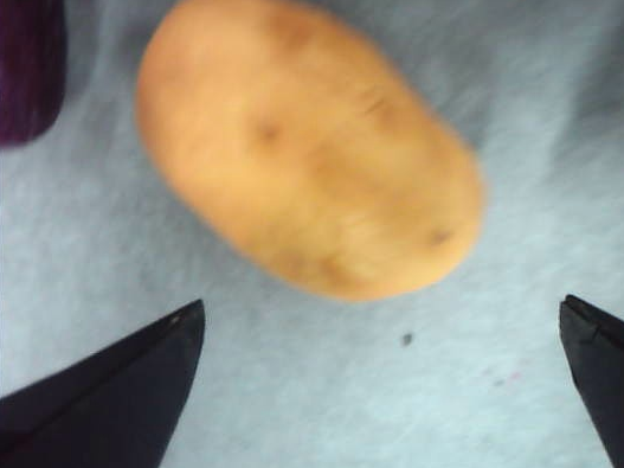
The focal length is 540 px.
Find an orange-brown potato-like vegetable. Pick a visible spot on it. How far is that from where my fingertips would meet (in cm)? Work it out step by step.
Where the fingertips would meet: at (382, 315), depth ≈ 13.3 cm
Orange-brown potato-like vegetable: at (309, 140), depth ≈ 12.2 cm
Ahead = object depth - fingertip depth = 12.2 - 13.3 = -1.1 cm
Right of the fingertips ≈ -1.7 cm
Down from the fingertips ≈ -4.2 cm
Straight-line distance = √(ahead² + right² + down²) = √((-1.1)² + (-1.7)² + (-4.2)²) = 4.7 cm
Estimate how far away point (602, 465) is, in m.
0.22
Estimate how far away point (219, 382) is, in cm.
19.8
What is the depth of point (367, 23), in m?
0.16
